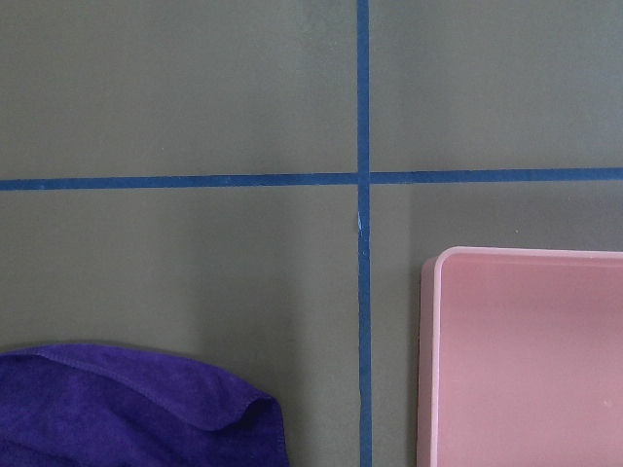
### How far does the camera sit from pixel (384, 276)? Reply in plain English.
It's roughly 0.384 m from the lens.

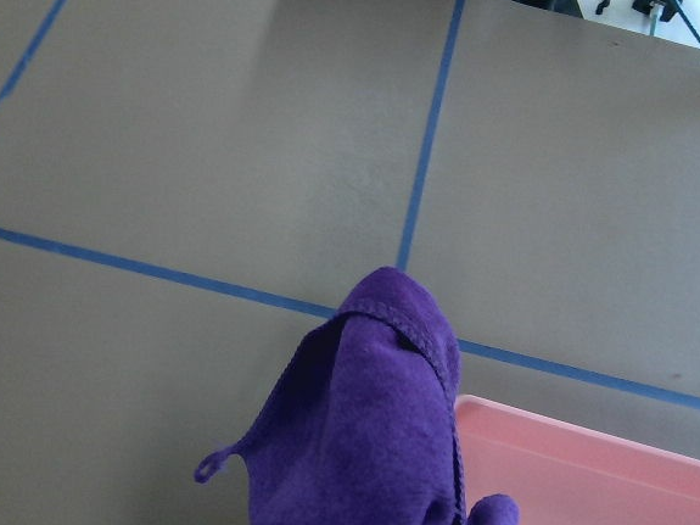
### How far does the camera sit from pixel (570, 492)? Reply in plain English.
It's roughly 0.448 m from the lens.

